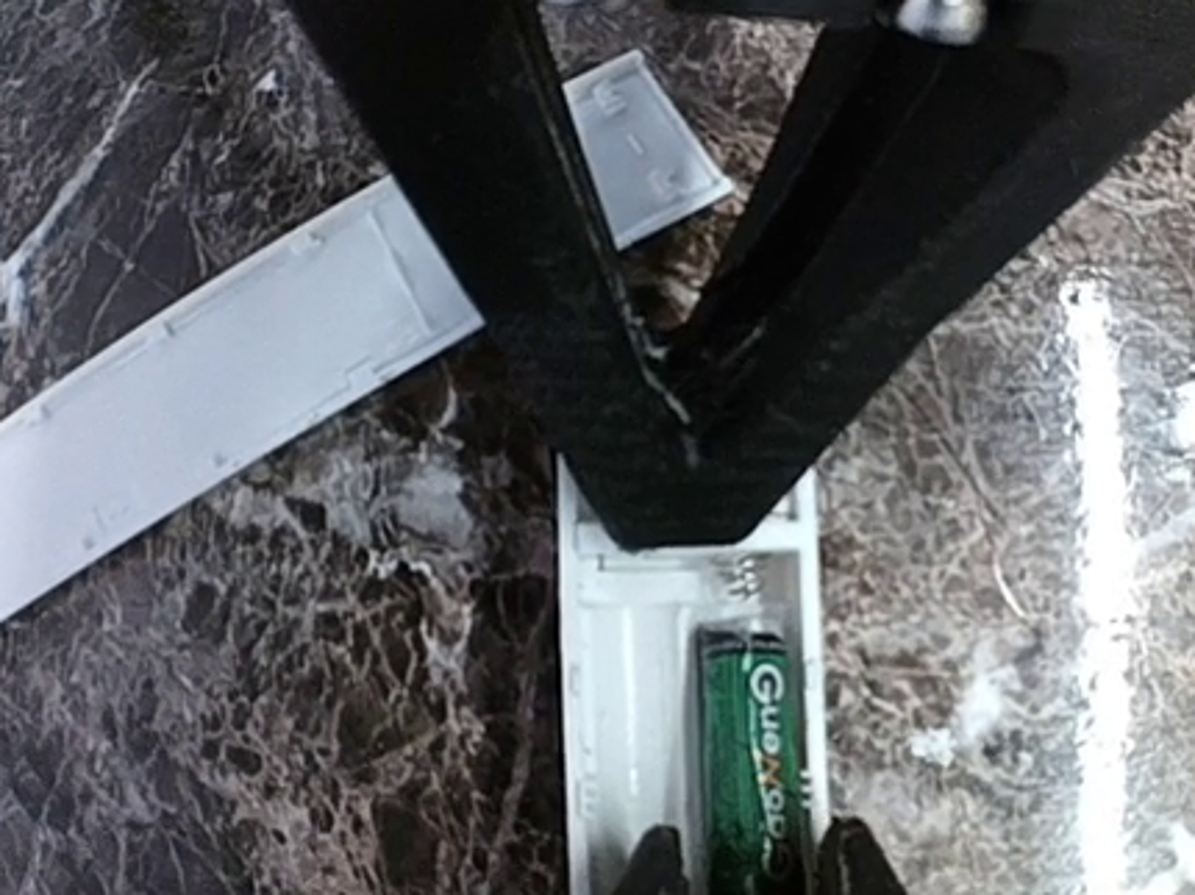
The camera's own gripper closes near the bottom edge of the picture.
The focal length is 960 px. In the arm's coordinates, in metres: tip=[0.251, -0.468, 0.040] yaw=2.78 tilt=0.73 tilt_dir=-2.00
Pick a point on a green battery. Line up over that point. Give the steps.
Green battery: pixel (748, 693)
Spot straight below the gripper: (746, 824)
Error right in the image ≈ -0.001 m
Error up in the image ≈ 0.019 m
Image right, in the arm's axes = (cos(yaw), sin(yaw)) = (cos(2.78), sin(2.78)) = (-0.935, 0.354)
Image up, in the arm's axes = (-sin(yaw), cos(yaw)) = (-0.354, -0.935)
Move = error right × image right + error up × image up = -0.001 × (-0.935, 0.354) + 0.019 × (-0.354, -0.935) = (-0.006, -0.018) m
Goal = tip + move = (0.251, -0.468) + (-0.006, -0.018) = (0.245, -0.486) m
Length of the move = √((-0.006)² + (-0.018)²) = 0.019 m
Lined up already (within 0.02 m)? 0.019 < 0.02, so yes
